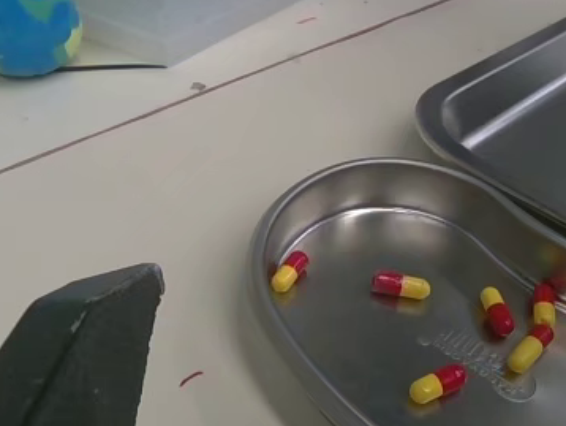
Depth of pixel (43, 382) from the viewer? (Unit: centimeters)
6.4 centimeters.
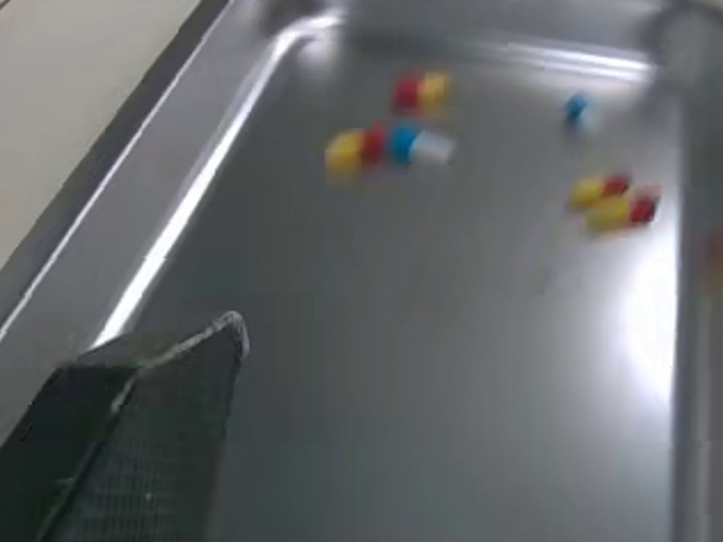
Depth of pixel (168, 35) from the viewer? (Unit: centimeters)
35.8 centimeters.
